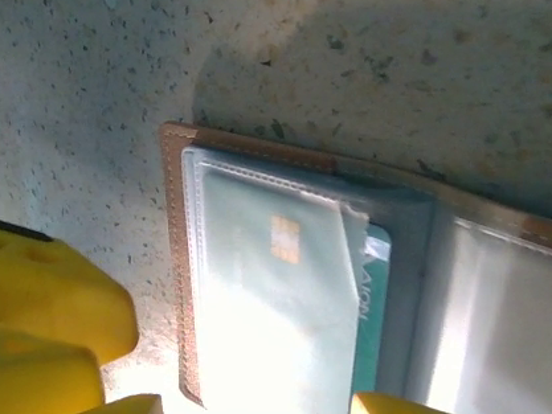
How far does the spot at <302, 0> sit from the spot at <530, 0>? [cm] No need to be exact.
5 centimetres
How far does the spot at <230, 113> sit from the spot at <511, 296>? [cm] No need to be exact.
8 centimetres
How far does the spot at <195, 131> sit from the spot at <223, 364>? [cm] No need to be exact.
7 centimetres
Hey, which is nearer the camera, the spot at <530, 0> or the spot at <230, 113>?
The spot at <530, 0>
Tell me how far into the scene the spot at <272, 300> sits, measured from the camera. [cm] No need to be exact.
13 centimetres
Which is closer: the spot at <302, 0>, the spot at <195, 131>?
The spot at <302, 0>
